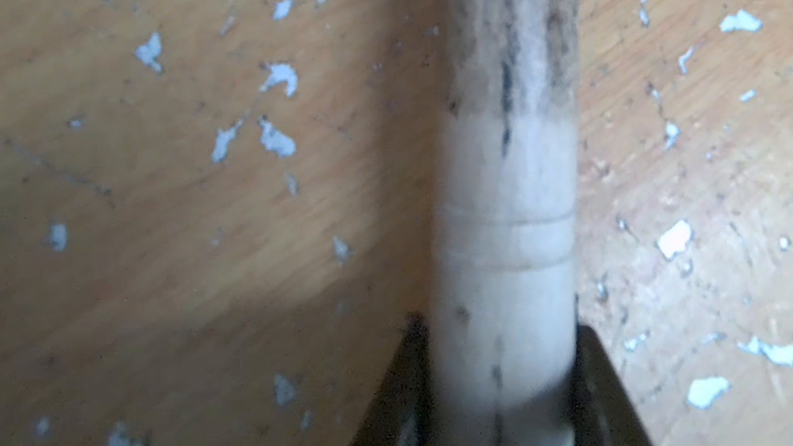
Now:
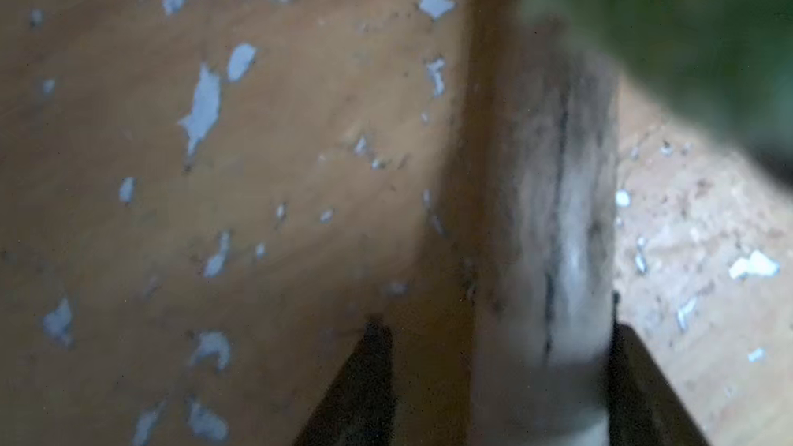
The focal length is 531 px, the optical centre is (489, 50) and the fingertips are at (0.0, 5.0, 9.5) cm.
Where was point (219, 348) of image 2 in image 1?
[287, 77]
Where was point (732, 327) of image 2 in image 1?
[726, 71]
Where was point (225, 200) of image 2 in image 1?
out of view
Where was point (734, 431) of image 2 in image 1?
[734, 160]
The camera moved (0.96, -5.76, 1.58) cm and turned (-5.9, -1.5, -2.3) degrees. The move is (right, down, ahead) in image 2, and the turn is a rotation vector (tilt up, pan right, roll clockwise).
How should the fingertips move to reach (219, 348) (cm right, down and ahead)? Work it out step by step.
Match in image 1: (287, 77)
Lens distortion: small
With the camera's turn undone = (287, 77) rotated by (5.9, 1.5, 2.3) degrees = (303, 14)
Parallax in y = 14 - 348 = -334 px
Pixels from centre = 14 - 50 = -36 px
Depth = (focal length * move down - pixels from centre * move ahead) / parallax = (531 * (-5.76) - (-36) * 1.58) / (-334) = (-3058.56 - (-56.88)) / (-334) = -3001.68 / (-334) = 9.0 cm
Right of the camera ≈ -4.6 cm
Down from the camera ≈ 4.7 cm
Offset = (right, down, depth) - fingertips = (-4.6, 4.7, 9.0) - (0.0, 5.0, 9.5) = (-4.6, -0.3, -0.5) cm
Would the fingertips close on that exact spot? maybe
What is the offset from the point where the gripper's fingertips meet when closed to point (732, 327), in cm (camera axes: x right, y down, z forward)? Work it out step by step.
Match in image 1: (726, 71)
Lens distortion: small
With the camera's turn undone = (726, 71) rotated by (5.9, 1.5, 2.3) degrees = (743, 26)
Parallax in y = 26 - 327 = -301 px
Pixels from centre = 26 - 50 = -24 px
Depth = (focal length * move down - pixels from centre * move ahead) / parallax = (531 * (-5.76) - (-24) * 1.58) / (-301) = (-3058.56 - (-37.92)) / (-301) = -3020.64 / (-301) = 10.0 cm
Right of the camera ≈ 4.6 cm
Down from the camera ≈ 4.9 cm
Offset = (right, down, depth) - fingertips = (4.6, 4.9, 10.0) - (0.0, 5.0, 9.5) = (4.6, -0.1, 0.5) cm
Would the fingertips close on that exact spot? maybe
